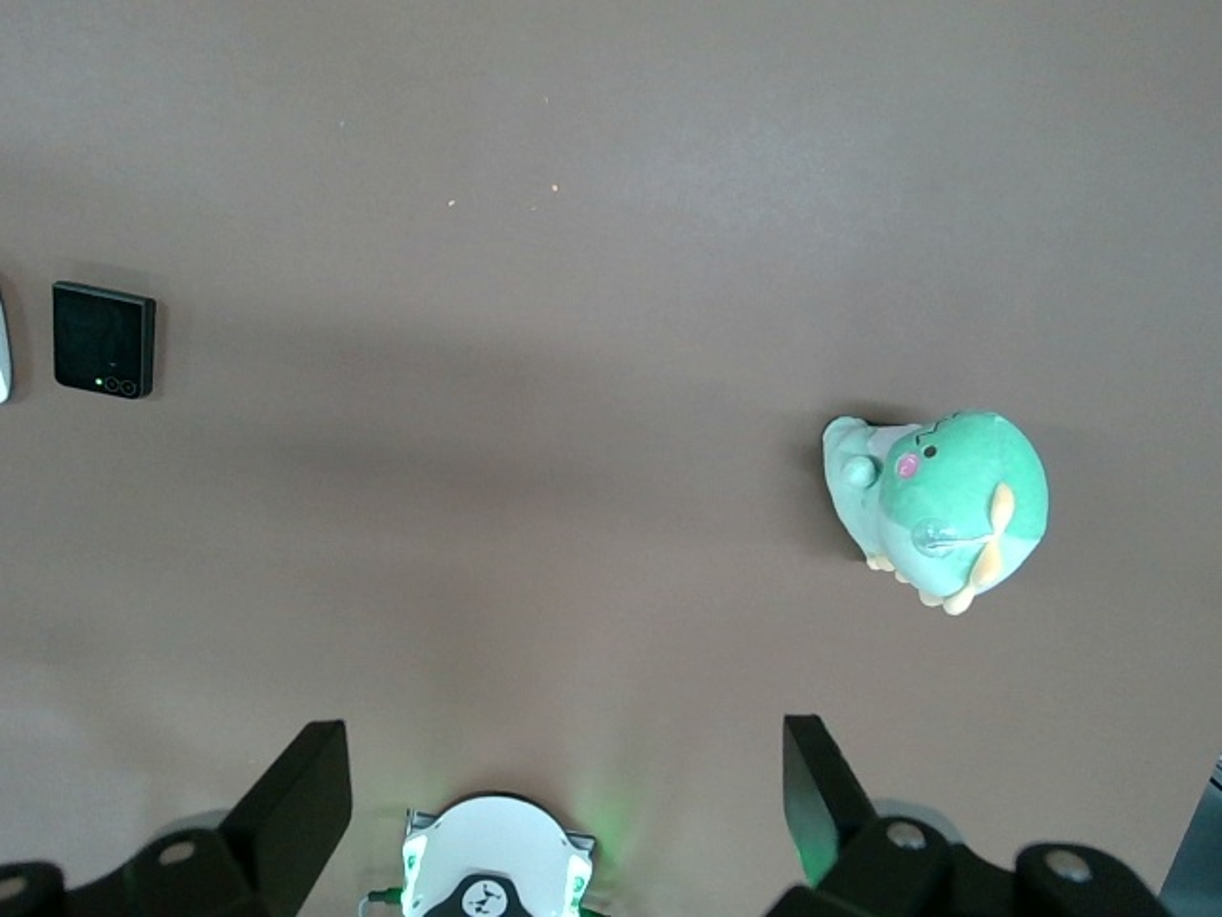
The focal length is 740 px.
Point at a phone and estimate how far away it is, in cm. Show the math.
Pixel: (102, 339)
Endpoints: (98, 392), (105, 289)
Size in the image = sqrt((105 - 98)^2 + (392 - 289)^2) = 103 px
Real size: about 8.6 cm
Distance = focal length * real size / size in the image = 740 * 8.6 / 103 = 61.8 cm
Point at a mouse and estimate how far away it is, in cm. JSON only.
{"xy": [6, 363], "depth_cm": 60.5}
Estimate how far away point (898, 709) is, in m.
0.69
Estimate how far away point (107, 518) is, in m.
0.65
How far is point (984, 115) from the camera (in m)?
0.55
